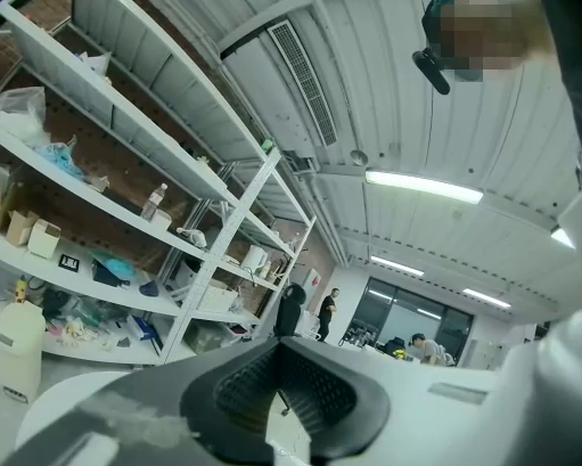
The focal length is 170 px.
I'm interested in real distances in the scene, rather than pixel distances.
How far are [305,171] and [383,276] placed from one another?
429.0cm

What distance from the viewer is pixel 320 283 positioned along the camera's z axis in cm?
471.5

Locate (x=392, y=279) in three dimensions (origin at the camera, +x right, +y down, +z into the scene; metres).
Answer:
(3.084, 1.350, 4.754)

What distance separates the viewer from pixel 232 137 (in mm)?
1170

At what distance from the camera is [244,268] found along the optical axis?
4.773 feet

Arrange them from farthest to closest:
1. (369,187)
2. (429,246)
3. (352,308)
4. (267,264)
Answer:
(352,308), (429,246), (369,187), (267,264)

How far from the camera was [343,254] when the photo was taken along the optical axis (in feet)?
14.328

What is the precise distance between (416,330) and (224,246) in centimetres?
561.1

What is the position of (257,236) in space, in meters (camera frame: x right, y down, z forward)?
(-0.377, 0.037, 1.941)

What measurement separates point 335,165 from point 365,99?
1.008 meters

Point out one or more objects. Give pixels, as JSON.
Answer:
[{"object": "air duct", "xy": [303, 81]}]

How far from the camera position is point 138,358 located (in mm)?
673

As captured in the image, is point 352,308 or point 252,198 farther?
point 352,308

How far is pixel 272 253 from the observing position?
8.717ft

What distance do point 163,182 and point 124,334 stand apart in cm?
122.7

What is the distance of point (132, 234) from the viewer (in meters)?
1.061

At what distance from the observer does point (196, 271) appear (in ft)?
4.413

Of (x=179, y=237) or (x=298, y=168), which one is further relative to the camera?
(x=298, y=168)
